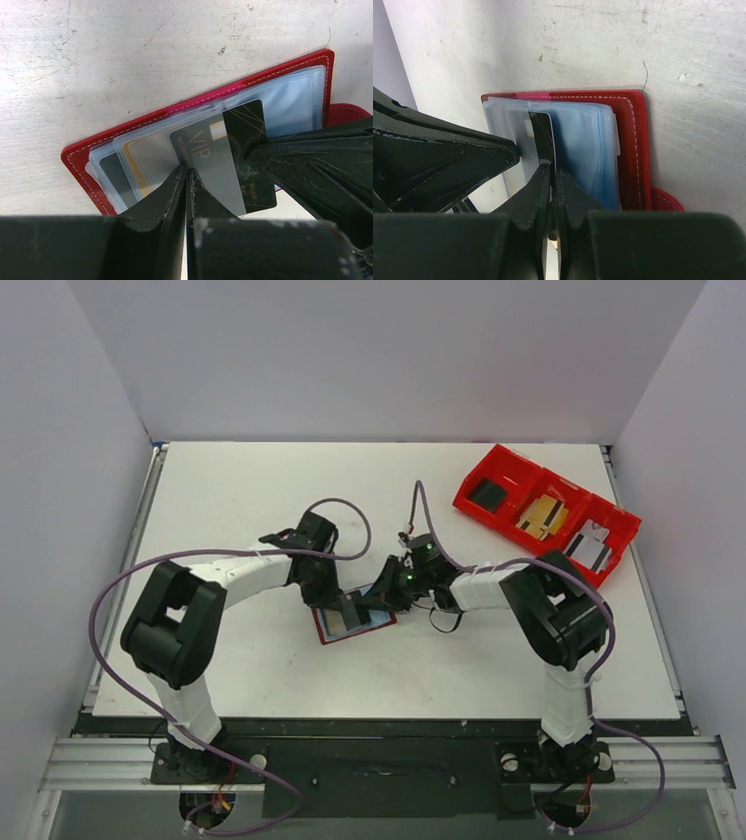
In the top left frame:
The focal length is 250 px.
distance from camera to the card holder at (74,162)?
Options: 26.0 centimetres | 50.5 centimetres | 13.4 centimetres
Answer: 13.4 centimetres
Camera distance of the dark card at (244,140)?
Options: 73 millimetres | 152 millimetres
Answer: 152 millimetres
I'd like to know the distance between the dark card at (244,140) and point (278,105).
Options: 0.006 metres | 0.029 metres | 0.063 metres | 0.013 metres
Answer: 0.029 metres
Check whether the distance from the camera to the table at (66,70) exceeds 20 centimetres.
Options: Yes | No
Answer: No
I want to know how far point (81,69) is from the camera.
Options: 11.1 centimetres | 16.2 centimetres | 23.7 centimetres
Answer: 11.1 centimetres
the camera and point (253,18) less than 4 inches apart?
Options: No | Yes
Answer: No
